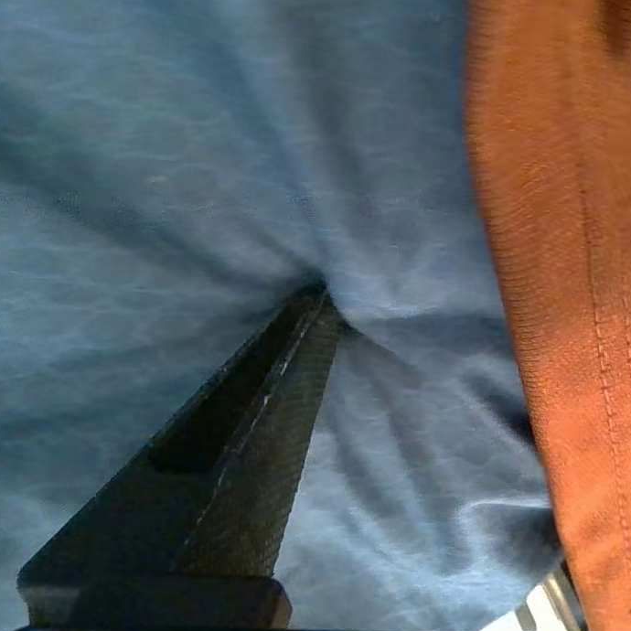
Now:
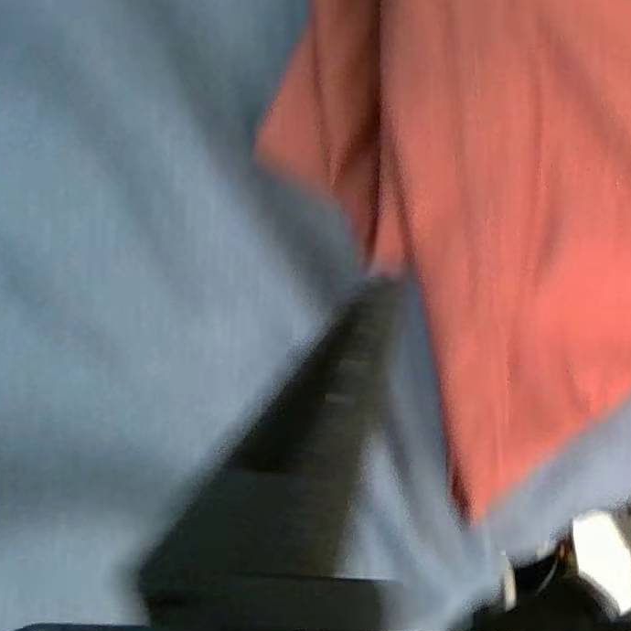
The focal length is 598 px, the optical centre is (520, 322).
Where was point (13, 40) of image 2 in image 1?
out of view
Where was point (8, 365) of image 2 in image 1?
out of view
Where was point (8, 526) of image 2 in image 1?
out of view
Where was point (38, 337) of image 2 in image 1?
out of view
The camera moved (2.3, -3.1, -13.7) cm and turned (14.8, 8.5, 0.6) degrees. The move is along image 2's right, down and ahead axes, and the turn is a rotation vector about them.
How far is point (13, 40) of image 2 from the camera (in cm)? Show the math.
In image 1: out of view, so can't triangulate
Depth by eye ≈ 13.2 cm
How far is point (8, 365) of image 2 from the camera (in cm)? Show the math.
In image 1: out of view, so can't triangulate
Depth by eye ≈ 14.8 cm
